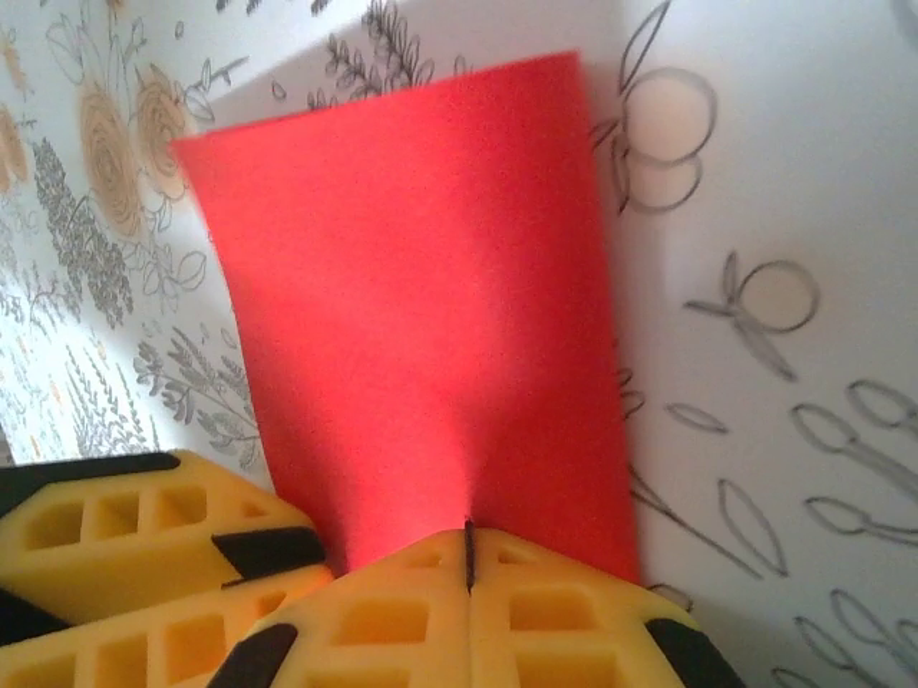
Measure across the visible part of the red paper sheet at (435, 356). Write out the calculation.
True size ~ 6.5 cm
Endpoints: (376, 100), (472, 516)
Size in the image = sqrt((472 - 376)**2 + (516 - 100)**2) = 427 px
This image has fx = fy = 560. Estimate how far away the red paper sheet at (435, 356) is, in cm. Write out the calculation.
Depth = focal length * true size / size in the image = 560 * 6.5 / 427 = 8.5 cm
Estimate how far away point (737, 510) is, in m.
0.061
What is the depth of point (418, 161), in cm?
7.5
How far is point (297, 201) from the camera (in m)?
0.098
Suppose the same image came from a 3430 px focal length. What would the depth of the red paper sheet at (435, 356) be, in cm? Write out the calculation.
Depth = focal length * true size / size in the image = 3430 * 6.5 / 427 = 52.2 cm
